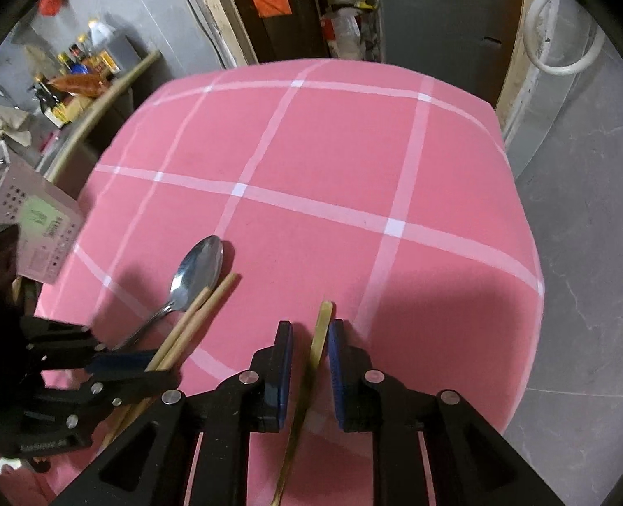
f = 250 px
Input: At what distance from the camera does the gold spoon located at (311, 358) appear?
Output: around 109 mm
Input: Report the depth value at the surface at (419, 354).
Output: around 100 mm
Input: Which is farther away in this picture, the surface at (207, 183) or the surface at (438, 453)?
Output: the surface at (207, 183)
Input: Say the depth of the surface at (289, 212).
Output: around 145 mm
Input: The surface at (307, 294) is how far from the camera?
Output: around 125 mm
